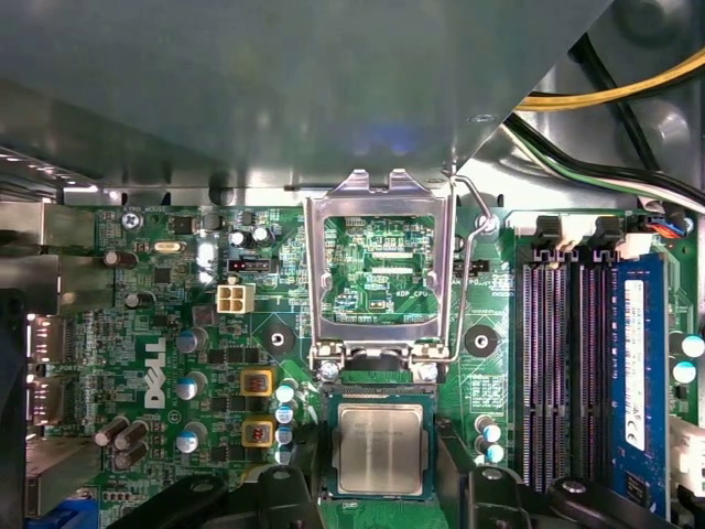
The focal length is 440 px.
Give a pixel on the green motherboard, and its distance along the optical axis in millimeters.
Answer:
(166, 365), 164 millimeters

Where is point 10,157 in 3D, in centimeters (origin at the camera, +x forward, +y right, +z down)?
(12.5, -10.0, -3.3)

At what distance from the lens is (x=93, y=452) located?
158mm

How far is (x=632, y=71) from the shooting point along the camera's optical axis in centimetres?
17.3

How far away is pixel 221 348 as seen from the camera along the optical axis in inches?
6.43

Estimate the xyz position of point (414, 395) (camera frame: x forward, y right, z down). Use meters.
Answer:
(0.156, 0.022, 0.045)

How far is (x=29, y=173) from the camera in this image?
0.144 meters

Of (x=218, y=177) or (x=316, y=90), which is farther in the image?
(x=218, y=177)

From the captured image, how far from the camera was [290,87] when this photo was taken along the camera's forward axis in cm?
8.1

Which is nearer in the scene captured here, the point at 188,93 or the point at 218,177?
the point at 188,93

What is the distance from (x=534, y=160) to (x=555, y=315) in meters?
0.057

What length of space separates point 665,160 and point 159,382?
0.707ft

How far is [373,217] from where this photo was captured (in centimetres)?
16.3

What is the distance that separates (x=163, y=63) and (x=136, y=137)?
0.046 m

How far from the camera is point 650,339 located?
0.133 metres

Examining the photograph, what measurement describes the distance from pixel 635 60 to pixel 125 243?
0.214 meters

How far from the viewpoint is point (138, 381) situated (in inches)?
6.45

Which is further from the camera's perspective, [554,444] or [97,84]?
[554,444]

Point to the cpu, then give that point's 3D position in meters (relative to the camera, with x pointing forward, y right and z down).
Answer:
(380, 447), at (0.154, 0.010, 0.063)
